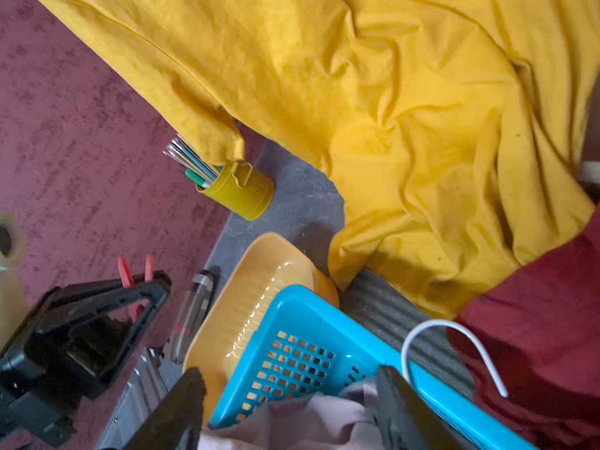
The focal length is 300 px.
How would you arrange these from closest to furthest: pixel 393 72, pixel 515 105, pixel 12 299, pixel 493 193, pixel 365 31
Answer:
pixel 12 299
pixel 515 105
pixel 493 193
pixel 365 31
pixel 393 72

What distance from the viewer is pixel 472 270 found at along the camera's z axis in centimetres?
28.5

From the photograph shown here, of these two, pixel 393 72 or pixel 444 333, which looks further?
pixel 393 72

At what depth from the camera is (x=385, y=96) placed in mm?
334

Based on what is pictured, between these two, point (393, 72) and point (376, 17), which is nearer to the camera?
point (376, 17)

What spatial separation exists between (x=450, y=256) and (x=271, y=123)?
9.33 inches

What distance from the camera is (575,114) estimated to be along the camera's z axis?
0.22m

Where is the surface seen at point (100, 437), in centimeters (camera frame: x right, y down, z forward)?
(-43.8, 43.2, 64.7)

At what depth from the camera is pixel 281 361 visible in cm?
31.3

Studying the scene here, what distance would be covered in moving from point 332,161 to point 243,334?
0.28 metres

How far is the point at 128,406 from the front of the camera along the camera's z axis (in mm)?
629

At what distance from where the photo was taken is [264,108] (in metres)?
0.35

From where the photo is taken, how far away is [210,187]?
50.3cm

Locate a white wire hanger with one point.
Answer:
(436, 323)

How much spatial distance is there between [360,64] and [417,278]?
0.22 m

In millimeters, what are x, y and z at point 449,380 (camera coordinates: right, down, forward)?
(132, 128, 276)

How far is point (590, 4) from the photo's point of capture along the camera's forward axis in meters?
0.20

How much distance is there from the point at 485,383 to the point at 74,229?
2.121ft
